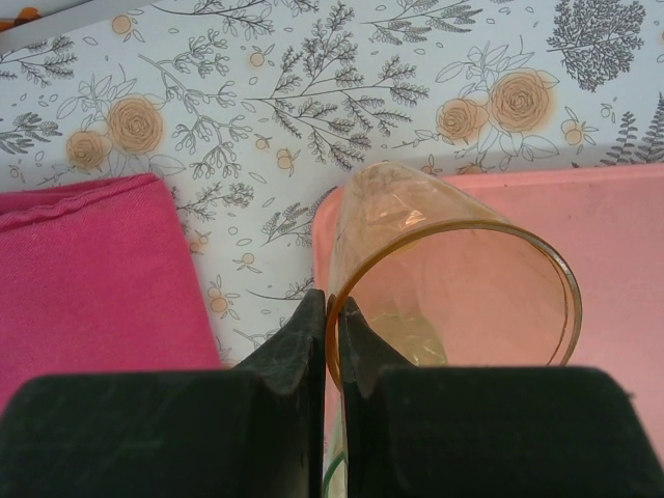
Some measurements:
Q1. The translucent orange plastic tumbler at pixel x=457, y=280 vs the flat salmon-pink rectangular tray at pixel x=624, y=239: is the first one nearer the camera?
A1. yes

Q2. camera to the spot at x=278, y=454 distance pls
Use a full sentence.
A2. The distance from the camera to the spot at x=278, y=454 is 5.5 cm.

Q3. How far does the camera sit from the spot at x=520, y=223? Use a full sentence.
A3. The camera sees the spot at x=520, y=223 at a depth of 27.9 cm.

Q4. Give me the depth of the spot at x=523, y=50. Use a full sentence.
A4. The range from the camera to the spot at x=523, y=50 is 26.1 cm.

